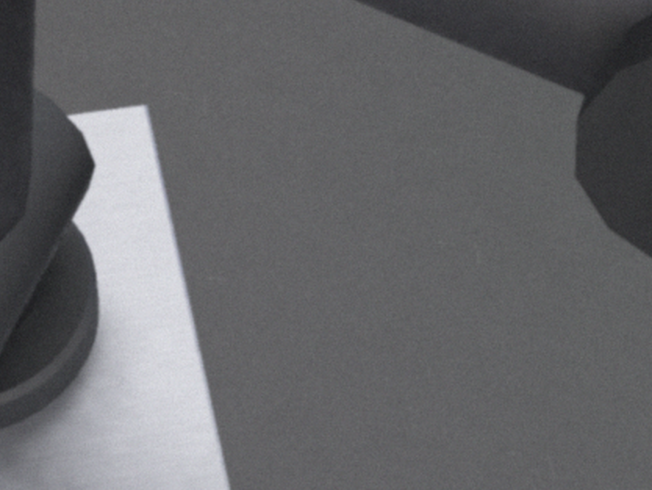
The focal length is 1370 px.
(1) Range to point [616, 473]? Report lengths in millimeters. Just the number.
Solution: 1537
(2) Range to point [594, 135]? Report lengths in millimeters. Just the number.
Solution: 387
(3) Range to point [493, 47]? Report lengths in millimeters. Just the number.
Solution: 395
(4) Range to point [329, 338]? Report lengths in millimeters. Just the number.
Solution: 1593
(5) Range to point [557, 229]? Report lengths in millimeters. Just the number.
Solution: 1706
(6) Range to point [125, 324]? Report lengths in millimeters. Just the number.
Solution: 743
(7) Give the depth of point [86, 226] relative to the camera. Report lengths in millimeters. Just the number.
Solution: 774
